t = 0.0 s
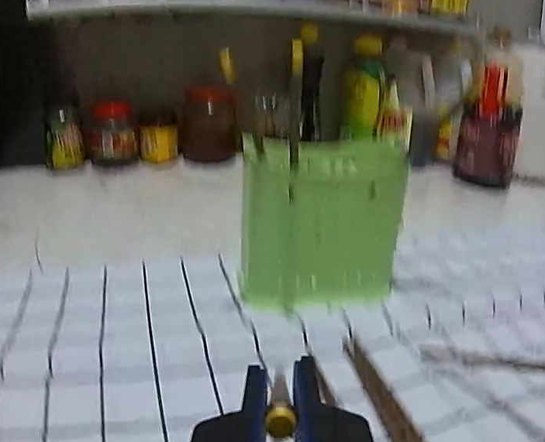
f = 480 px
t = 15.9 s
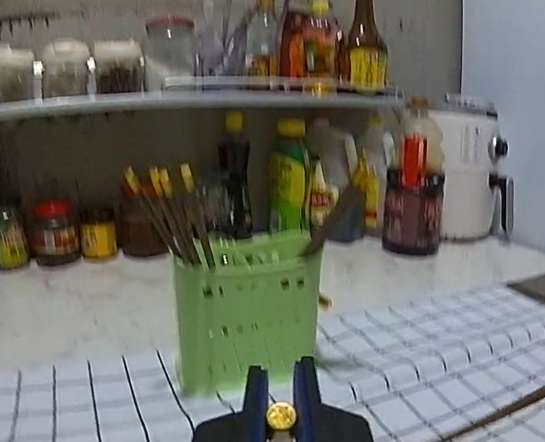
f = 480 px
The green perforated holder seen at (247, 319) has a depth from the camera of 17 inches.
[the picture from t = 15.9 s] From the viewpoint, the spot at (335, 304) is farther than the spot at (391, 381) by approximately 8 inches.
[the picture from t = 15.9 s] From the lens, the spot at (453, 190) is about 36 inches away.
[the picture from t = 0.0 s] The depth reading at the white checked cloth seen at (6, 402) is 11 inches.
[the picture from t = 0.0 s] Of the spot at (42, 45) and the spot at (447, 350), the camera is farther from the spot at (42, 45).
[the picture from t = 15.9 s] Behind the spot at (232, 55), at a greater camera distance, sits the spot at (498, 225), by 9 inches.
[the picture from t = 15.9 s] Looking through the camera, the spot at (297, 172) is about 36 inches away.
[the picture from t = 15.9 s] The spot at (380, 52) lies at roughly 35 inches from the camera.
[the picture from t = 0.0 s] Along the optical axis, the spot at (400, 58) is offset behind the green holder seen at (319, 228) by 18 inches.
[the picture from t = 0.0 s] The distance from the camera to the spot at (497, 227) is 25 inches.
